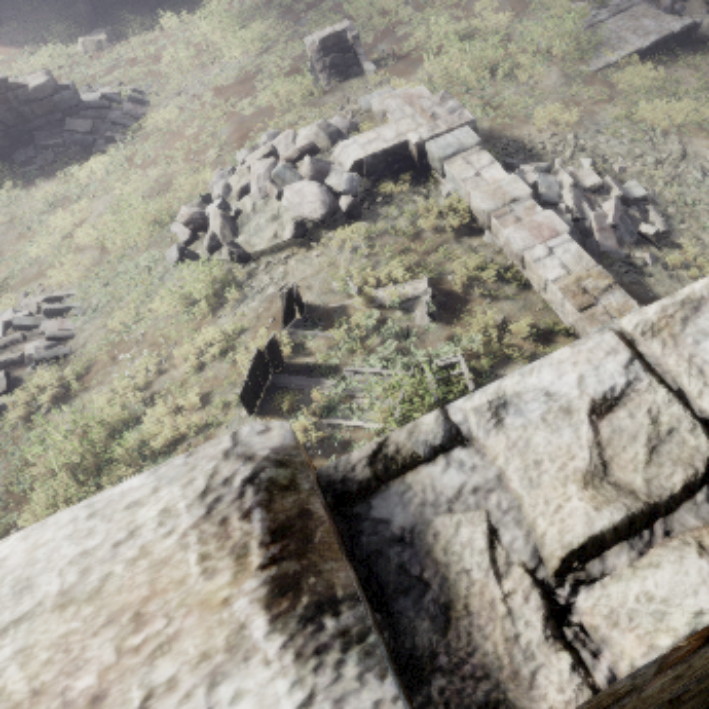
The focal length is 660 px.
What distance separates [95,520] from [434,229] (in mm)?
10364

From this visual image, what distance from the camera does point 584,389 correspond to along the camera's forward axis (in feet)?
4.65

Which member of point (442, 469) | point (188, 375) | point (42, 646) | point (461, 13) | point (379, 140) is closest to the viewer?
point (42, 646)

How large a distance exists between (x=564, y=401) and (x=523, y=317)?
8529 millimetres

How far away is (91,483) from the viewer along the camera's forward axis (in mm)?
9936

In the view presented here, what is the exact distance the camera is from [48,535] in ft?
4.18

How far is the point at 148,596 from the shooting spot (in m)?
1.16

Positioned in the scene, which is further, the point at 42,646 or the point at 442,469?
the point at 442,469

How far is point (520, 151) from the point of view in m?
12.6

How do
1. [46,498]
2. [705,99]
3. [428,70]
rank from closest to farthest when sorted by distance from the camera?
[46,498] < [705,99] < [428,70]

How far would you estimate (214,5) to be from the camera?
24.6 meters

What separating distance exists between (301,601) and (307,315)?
955cm

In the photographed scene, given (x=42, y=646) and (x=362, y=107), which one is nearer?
(x=42, y=646)

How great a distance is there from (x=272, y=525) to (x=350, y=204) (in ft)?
35.3

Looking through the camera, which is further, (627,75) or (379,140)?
(627,75)

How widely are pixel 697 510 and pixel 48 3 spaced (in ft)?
112

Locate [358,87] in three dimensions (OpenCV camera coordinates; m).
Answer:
(0.15, -6.68, 16.11)

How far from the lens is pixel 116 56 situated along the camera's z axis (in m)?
23.4

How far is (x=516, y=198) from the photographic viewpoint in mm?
10427

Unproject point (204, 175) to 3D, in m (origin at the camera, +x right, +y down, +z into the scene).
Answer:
(-3.38, -4.14, 15.35)

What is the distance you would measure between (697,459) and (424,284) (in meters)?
8.89

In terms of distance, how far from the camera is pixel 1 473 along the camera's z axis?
36.0ft

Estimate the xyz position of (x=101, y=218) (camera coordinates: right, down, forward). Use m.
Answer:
(-5.63, -3.11, 15.40)
